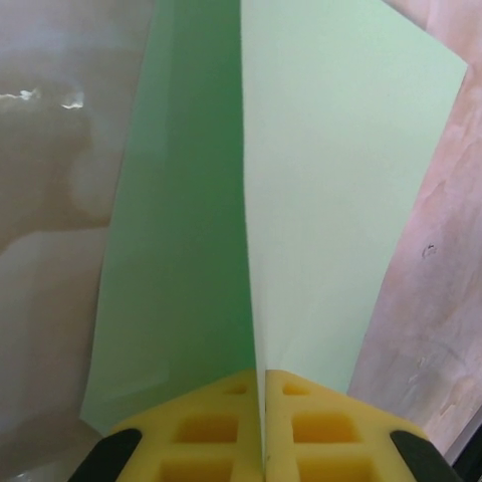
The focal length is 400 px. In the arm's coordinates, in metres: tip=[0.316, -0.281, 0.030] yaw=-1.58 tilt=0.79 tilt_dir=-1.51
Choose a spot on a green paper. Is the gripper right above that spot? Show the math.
Green paper: pixel (174, 331)
Going straight down, the gripper lands at: (234, 365)
Error right in the image ≈ -0.015 m
Error up in the image ≈ 0.017 m
Image right, in the arm's axes = (cos(yaw), sin(yaw)) = (cos(-1.58), sin(-1.58)) = (-0.009, -1.000)
Image up, in the arm's axes = (-sin(yaw), cos(yaw)) = (1.000, -0.009)
Move = error right * image right + error up * image up = -0.015 * (-0.009, -1.000) + 0.017 * (1.000, -0.009) = (0.017, 0.015) m
New position = tip + move = (0.316, -0.281) + (0.017, 0.015) = (0.333, -0.266) m
Distance to move = sqrt(0.017^2 + 0.015^2) = 0.023 m
Lined up (within 0.02 m)? 0.023 >= 0.02, so no
